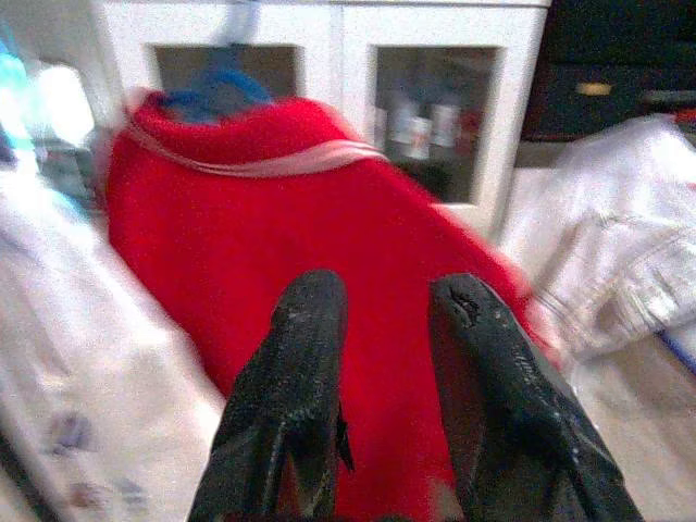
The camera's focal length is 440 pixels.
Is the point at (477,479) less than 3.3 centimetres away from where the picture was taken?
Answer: nope
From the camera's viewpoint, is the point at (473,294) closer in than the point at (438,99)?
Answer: yep
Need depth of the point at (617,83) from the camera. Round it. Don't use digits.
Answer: ninety-four centimetres
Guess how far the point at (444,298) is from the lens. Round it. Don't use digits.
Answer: eight centimetres
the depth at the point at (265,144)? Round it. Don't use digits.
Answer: twenty-four centimetres
